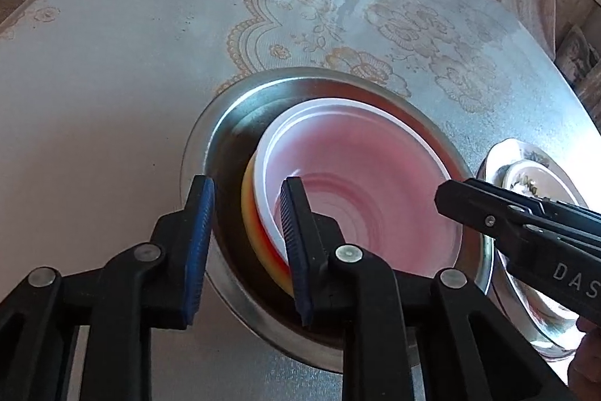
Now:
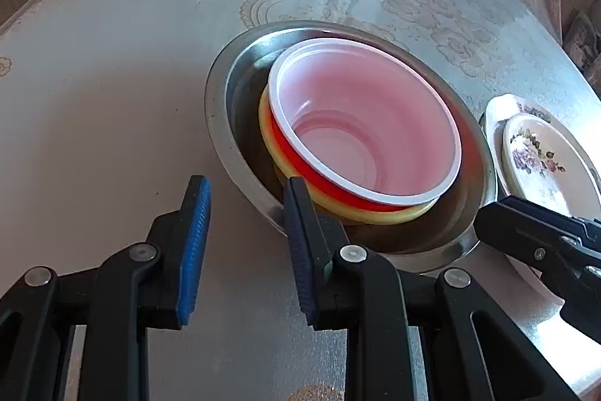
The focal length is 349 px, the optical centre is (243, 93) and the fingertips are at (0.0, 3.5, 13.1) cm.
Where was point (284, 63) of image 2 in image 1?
[274, 131]
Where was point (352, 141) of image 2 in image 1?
[344, 206]
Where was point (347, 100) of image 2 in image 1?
[341, 162]
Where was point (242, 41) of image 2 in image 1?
[232, 92]
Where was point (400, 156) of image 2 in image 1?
[395, 221]
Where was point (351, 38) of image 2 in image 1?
[348, 87]
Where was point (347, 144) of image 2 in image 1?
[339, 209]
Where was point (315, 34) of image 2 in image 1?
[310, 89]
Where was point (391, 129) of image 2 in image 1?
[387, 192]
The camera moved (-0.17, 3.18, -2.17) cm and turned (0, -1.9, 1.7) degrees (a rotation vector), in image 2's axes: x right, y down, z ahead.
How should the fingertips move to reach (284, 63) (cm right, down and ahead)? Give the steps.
In image 1: (274, 131)
Lens distortion: small
With the camera's turn undone = (274, 131) rotated by (0, 1.9, -1.7) degrees = (287, 130)
Disparity in y = 130 - 63 = 67 px
Pixels from centre = 130 - 93 = 37 px
Depth = (focal length · move down - pixels from centre · move ahead) / disparity = (349 · 3.18 - 37 · (-2.17)) / 67 = (1109.82 - (-80.29)) / 67 = 1190.11 / 67 = 17.8 cm
Right of the camera = (x - centre x) · depth / focal length = (284 - 243) · 17.8 / 349 = 2.1 cm
Down from the camera = (y - centre y) · depth / focal length = (63 - 93) · 17.8 / 349 = -1.5 cm
From the fingertips = (right, down, depth) - fingertips = (2.1, -1.5, 17.8) - (0.0, 3.5, 13.1) = (2.1, -5.0, 4.7) cm
Between the fingers? no
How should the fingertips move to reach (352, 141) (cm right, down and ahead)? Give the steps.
In image 1: (344, 206)
Lens distortion: small
With the camera's turn undone = (344, 206) rotated by (0, 1.9, -1.7) degrees = (360, 204)
Disparity in y = 204 - 141 = 63 px
Pixels from centre = 204 - 93 = 111 px
Depth = (focal length · move down - pixels from centre · move ahead) / disparity = (349 · 3.18 - 111 · (-2.17)) / 63 = (1109.82 - (-240.87)) / 63 = 1350.69 / 63 = 21.4 cm
Right of the camera ≈ 7.0 cm
Down from the camera ≈ 3.1 cm
From the fingertips = (right, down, depth) - fingertips = (7.0, 3.1, 21.4) - (0.0, 3.5, 13.1) = (7.0, -0.4, 8.3) cm
Between the fingers? no
